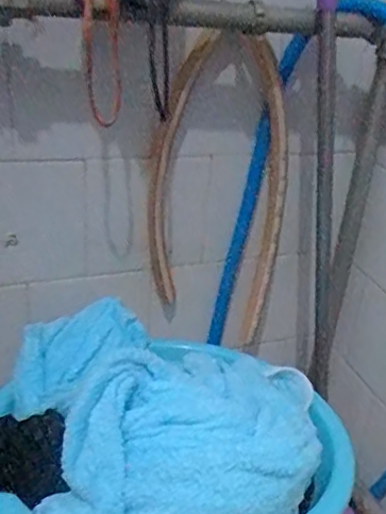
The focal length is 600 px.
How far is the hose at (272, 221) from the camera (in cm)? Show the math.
Endpoints: (274, 54), (239, 345)
Physical span ≈ 35.6 cm
Span in the image = √((274 - 239)² + (345 - 54)²) = 293 px
Depth = focal length × physical span / span in the image = 600 × 35.6 / 293 = 72.9 cm
